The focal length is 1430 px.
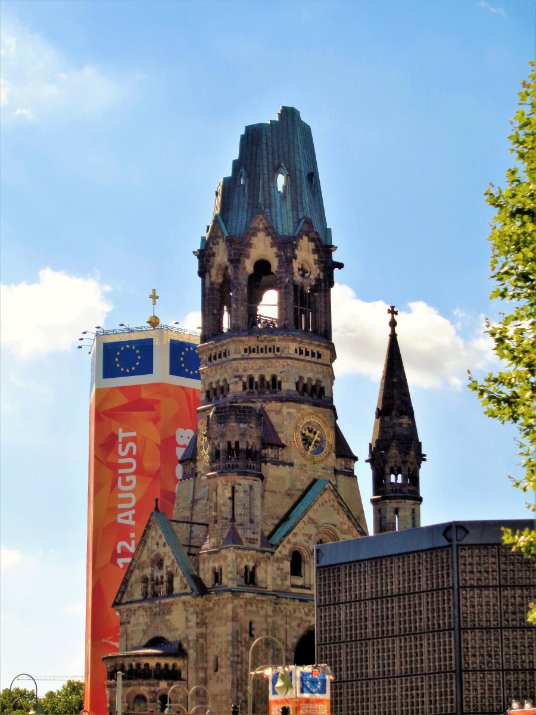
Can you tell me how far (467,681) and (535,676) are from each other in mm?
3539

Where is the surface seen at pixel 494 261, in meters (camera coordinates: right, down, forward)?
(6.36, -2.69, 40.41)

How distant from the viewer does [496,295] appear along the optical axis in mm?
39906

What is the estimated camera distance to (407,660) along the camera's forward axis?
79.2 meters

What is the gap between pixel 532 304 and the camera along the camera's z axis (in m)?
39.8

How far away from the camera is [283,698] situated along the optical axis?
215ft

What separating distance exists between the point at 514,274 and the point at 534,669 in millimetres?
40345

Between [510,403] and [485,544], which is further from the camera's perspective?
[485,544]

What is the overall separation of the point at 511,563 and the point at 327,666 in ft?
38.2

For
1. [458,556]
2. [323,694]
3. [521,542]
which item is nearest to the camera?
[521,542]

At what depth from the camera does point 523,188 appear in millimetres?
39688

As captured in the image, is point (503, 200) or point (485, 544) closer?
point (503, 200)

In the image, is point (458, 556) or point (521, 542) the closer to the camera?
point (521, 542)

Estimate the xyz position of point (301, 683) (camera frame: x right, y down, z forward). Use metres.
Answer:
(1.54, 14.96, 65.81)

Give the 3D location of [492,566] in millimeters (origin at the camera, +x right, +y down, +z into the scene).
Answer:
(12084, 11220, 77125)

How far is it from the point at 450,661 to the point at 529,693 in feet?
15.0

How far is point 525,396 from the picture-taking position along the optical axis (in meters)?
40.1

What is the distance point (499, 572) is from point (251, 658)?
14.6 metres

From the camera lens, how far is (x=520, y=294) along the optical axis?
4025 centimetres

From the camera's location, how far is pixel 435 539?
3130 inches

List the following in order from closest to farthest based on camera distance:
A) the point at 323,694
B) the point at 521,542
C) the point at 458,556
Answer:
1. the point at 521,542
2. the point at 323,694
3. the point at 458,556

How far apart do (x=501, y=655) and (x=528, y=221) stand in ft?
135

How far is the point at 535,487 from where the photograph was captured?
38.8m
